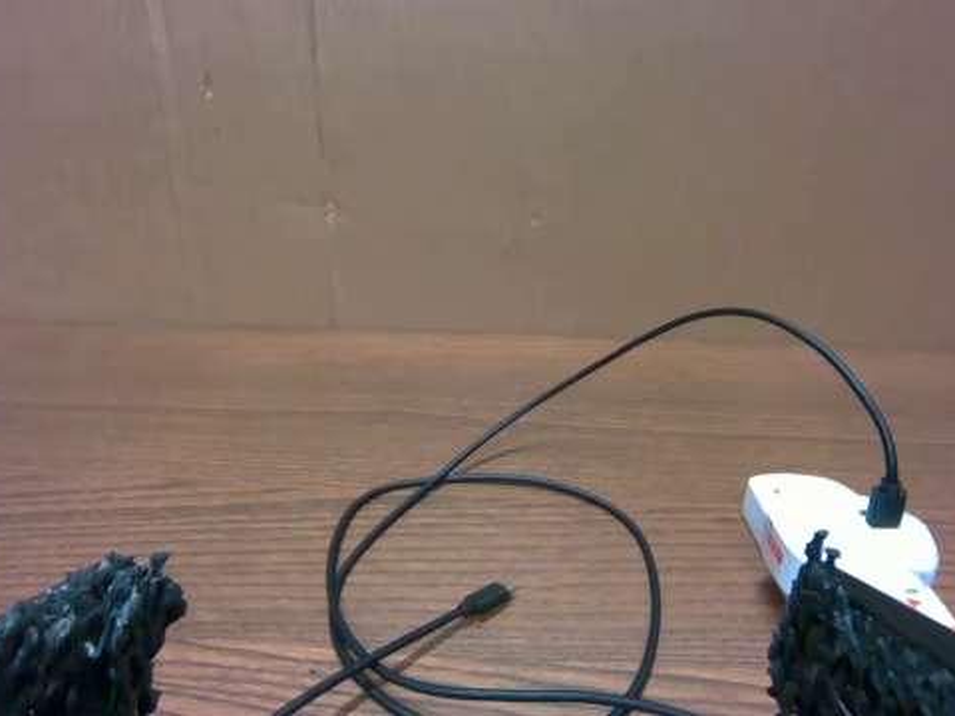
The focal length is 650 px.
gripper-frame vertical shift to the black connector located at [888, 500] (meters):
down 0.11
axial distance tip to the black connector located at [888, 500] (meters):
0.17
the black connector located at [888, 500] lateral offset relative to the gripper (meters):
right 0.18
